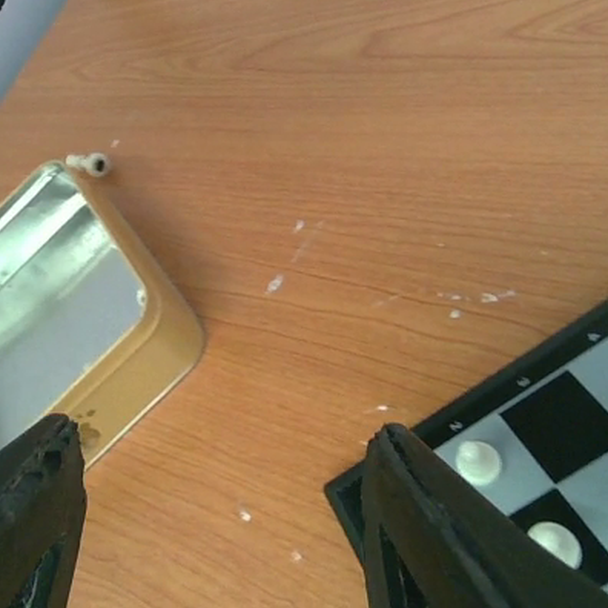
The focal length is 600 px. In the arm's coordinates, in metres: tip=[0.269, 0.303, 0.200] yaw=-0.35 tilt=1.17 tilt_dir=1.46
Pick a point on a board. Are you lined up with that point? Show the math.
Board: at (598, 421)
Going straight down, the gripper lands at: (476, 577)
Gap right in the picture: about 0.057 m
Gap up in the picture: about 0.045 m
Picture right, in the arm's axes = (cos(yaw), sin(yaw)) = (cos(-0.35), sin(-0.35)) = (0.939, -0.343)
Picture up, in the arm's axes = (-sin(yaw), cos(yaw)) = (0.343, 0.939)
Move = gap right * picture right + gap up * picture up = 0.057 * (0.939, -0.343) + 0.045 * (0.343, 0.939) = (0.069, 0.023) m
New position = tip + move = (0.269, 0.303) + (0.069, 0.023) = (0.338, 0.326) m
Distance to move = sqrt(0.069^2 + 0.023^2) = 0.073 m
Lined up (within 0.02 m)? 0.073 >= 0.02, so no
